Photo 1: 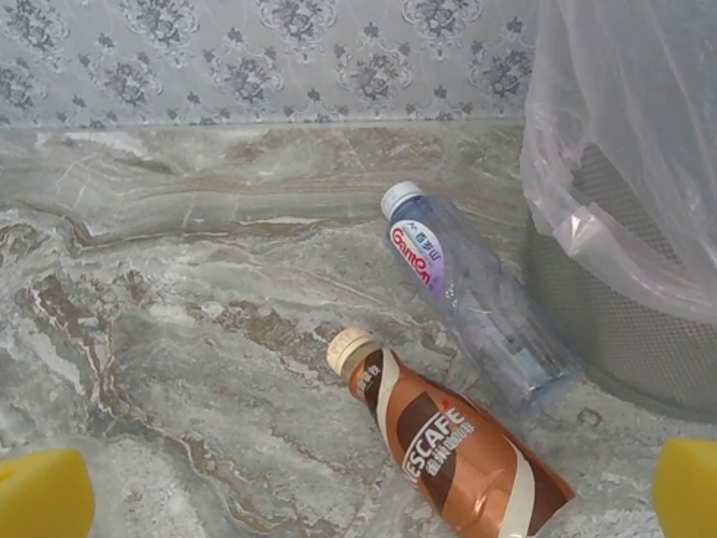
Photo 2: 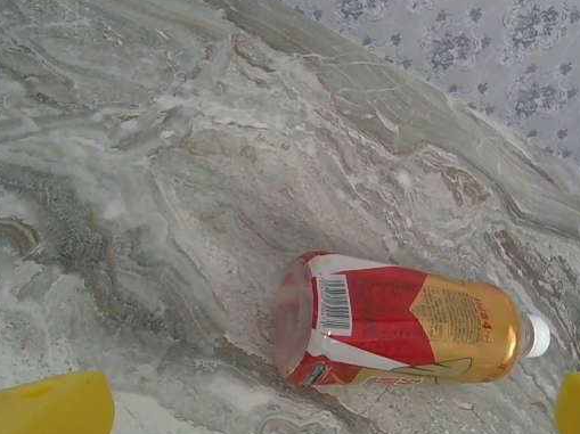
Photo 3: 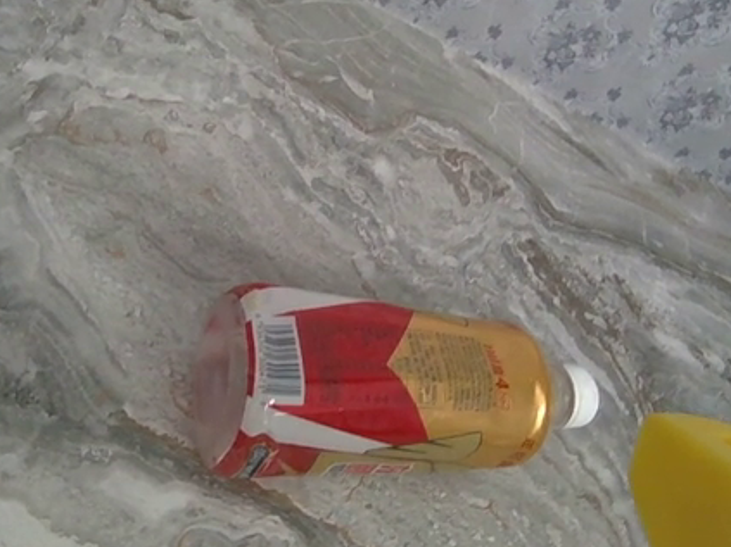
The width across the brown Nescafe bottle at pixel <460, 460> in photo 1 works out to 5.2 cm.
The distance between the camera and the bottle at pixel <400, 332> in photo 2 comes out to 23.3 cm.
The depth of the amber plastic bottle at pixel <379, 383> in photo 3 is 24.8 cm.
